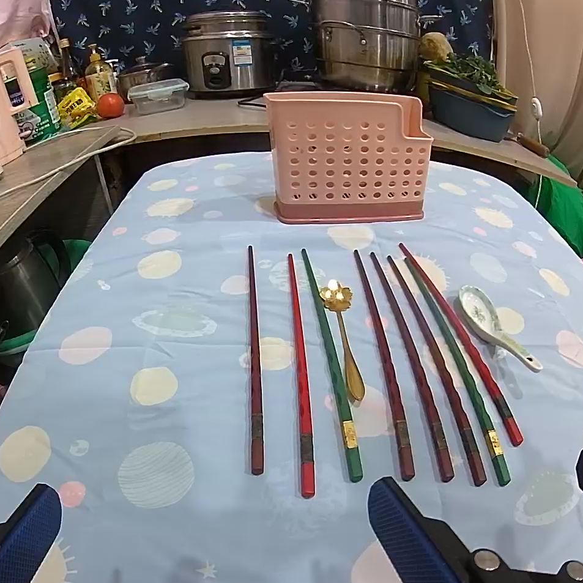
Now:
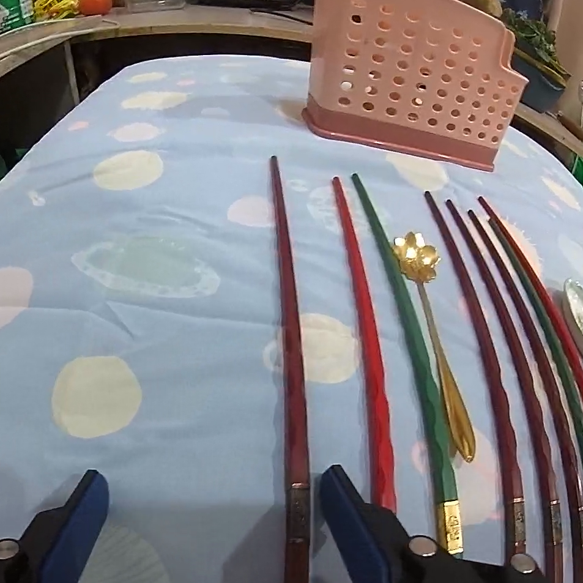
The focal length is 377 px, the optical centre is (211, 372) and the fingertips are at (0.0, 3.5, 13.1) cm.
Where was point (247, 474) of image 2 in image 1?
[231, 414]
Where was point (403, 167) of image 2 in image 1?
[338, 237]
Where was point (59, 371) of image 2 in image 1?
[132, 376]
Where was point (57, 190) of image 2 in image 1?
[116, 279]
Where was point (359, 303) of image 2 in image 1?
[295, 328]
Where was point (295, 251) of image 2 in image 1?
[259, 305]
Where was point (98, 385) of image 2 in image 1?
[154, 380]
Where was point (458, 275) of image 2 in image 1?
[368, 302]
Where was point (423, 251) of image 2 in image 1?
[337, 292]
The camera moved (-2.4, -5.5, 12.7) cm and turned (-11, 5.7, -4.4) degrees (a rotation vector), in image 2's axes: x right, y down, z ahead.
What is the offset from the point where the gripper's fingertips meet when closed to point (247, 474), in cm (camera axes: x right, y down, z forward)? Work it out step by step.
Same point in image 1: (231, 414)
Lens distortion: small
With the camera's turn undone = (231, 414) rotated by (11, -5.7, 4.4) degrees = (193, 341)
Disparity in y = 341 - 474 = -133 px
Pixels from centre = 341 - 372 = -31 px
Depth = (focal length * move down - pixels from centre * move ahead) / disparity = (377 * (-5.5) - (-31) * 12.7) / (-133) = (-2073.5 - (-393.7)) / (-133) = -1679.8 / (-133) = 12.6 cm
Right of the camera = (x - centre x) * depth / focal length = (247 - 211) * 12.6 / 377 = 1.2 cm
Down from the camera = (y - centre y) * depth / focal length = (474 - 372) * 12.6 / 377 = 3.4 cm
Offset = (right, down, depth) - fingertips = (1.2, 3.4, 12.6) - (0.0, 3.5, 13.1) = (1.2, -0.1, -0.5) cm
Would the fingertips close on that exact spot? yes
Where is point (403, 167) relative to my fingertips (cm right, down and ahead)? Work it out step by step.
Same point in image 1: (338, 237)
Lens distortion: too large to triangulate
Estimated depth: about 21.6 cm
Right of the camera: about 13.8 cm
Down from the camera: about -14.7 cm
Offset = (right, down, depth) - fingertips = (13.8, -14.7, 21.6) - (0.0, 3.5, 13.1) = (13.8, -18.2, 8.5) cm
Would the fingertips close on that exact spot? no
